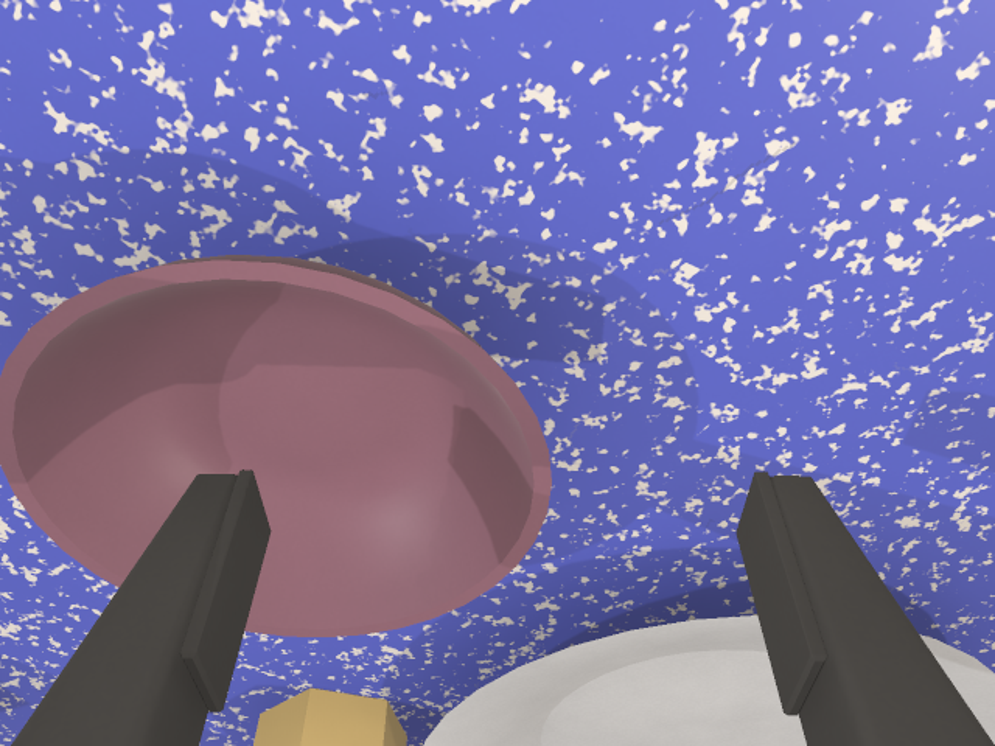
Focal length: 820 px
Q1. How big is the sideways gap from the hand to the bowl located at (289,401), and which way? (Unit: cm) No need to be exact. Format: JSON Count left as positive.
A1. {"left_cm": 4}

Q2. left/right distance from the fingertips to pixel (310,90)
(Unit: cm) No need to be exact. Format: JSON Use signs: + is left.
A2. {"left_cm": 3}

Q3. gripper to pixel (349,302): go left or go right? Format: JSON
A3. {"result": "left"}

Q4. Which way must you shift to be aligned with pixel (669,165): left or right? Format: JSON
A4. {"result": "right"}

